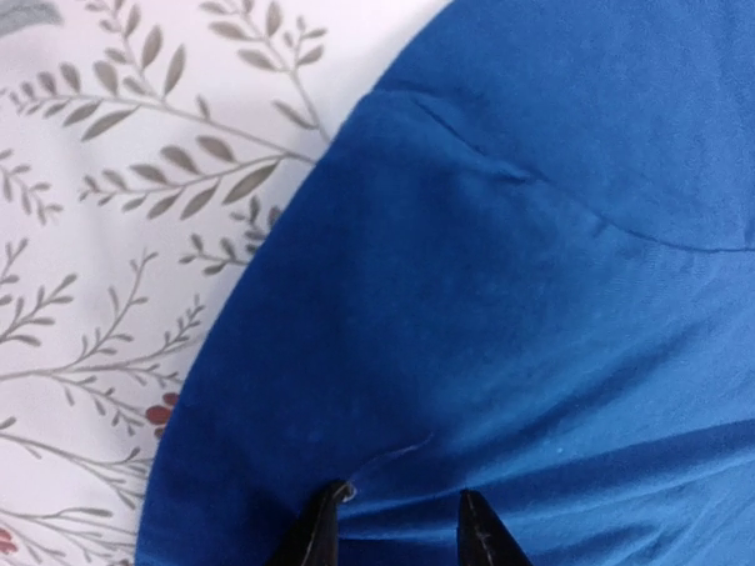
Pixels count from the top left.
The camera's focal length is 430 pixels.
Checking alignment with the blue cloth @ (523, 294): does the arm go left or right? right
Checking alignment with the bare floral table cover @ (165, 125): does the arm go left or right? left
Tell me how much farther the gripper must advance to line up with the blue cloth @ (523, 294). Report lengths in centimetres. approx. 2.0 centimeters
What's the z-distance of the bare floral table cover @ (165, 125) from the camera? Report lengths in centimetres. approx. 6.8 centimeters
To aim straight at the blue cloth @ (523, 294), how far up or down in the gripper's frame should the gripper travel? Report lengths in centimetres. 4.8 centimeters up
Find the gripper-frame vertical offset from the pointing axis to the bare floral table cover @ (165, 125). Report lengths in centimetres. 8.6 centimeters up
